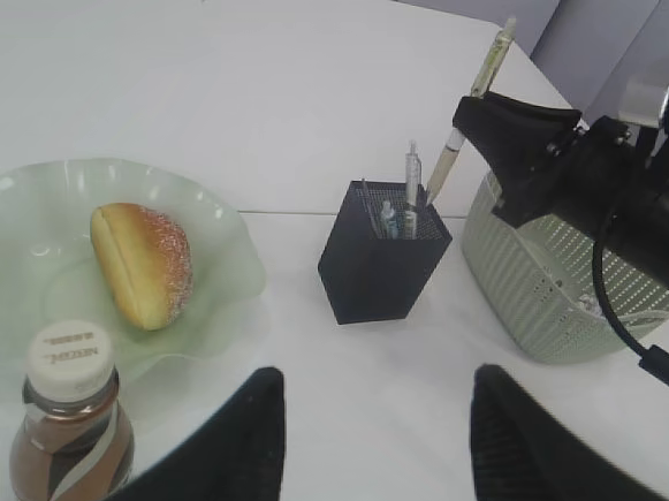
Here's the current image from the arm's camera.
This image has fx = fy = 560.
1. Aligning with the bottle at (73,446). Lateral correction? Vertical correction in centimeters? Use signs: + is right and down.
[-13.6, +9.8]
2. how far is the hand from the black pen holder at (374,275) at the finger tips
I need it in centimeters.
34.4
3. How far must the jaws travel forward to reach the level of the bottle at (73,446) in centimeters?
10.6
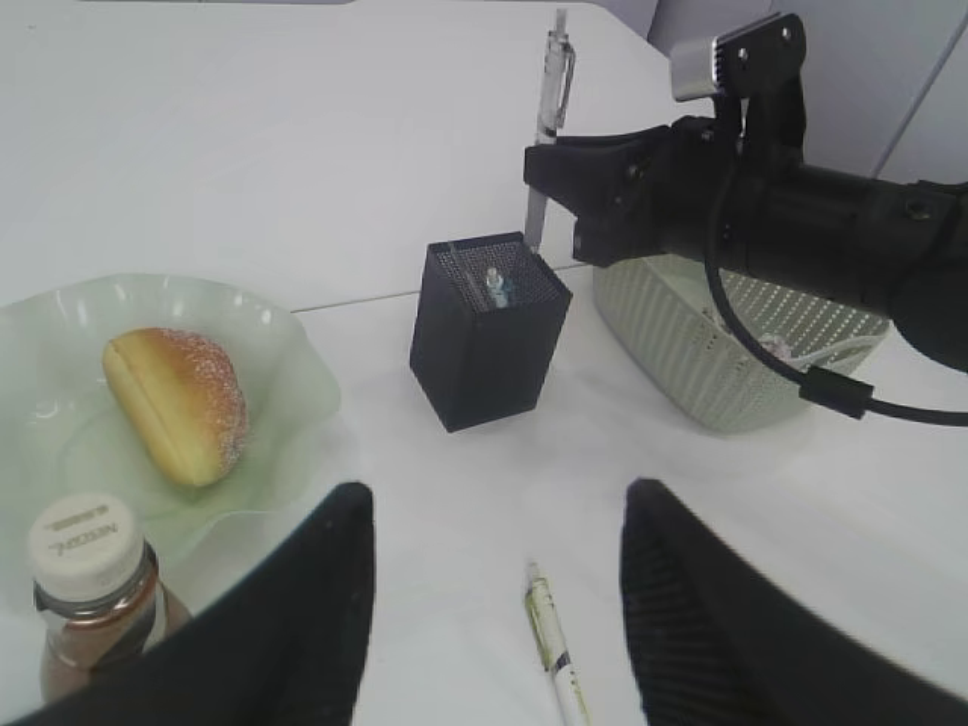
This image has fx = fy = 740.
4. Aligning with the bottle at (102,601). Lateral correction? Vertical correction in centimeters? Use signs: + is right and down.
[-12.6, +9.2]
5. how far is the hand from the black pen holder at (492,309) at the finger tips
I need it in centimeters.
32.2
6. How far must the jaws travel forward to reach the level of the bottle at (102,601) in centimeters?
9.2
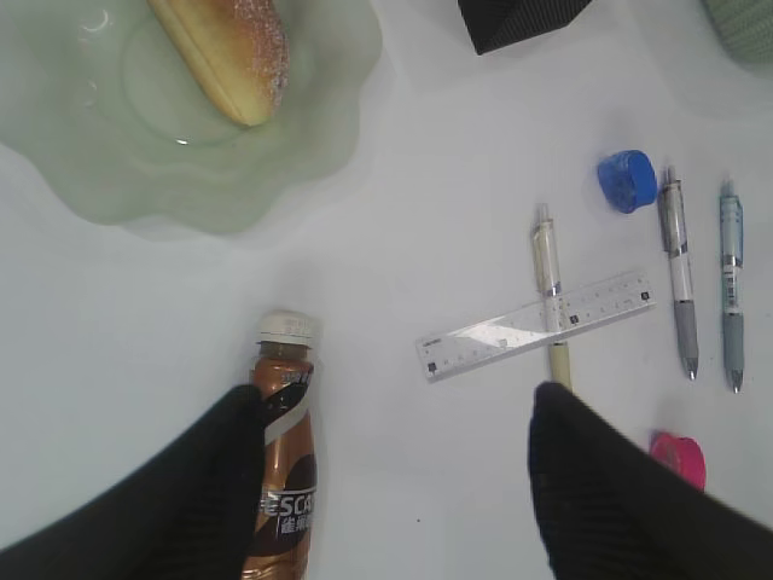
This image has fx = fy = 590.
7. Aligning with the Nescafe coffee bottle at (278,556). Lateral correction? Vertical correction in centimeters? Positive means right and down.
[-6.1, +18.3]
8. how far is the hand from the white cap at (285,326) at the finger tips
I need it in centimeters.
23.2
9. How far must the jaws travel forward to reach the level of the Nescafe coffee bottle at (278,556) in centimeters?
14.0
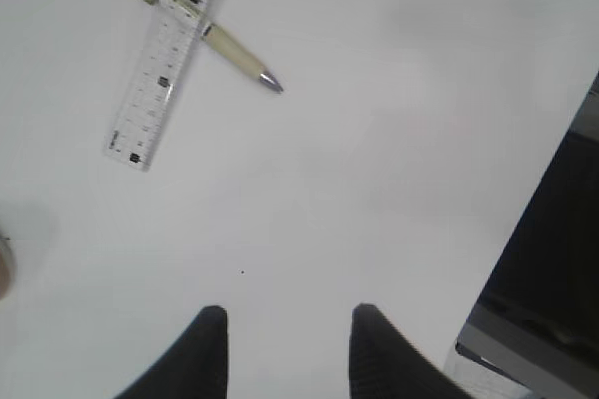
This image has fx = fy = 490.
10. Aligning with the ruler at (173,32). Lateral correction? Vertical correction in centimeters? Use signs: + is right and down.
[-6.5, -6.7]
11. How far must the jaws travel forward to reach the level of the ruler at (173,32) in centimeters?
19.9
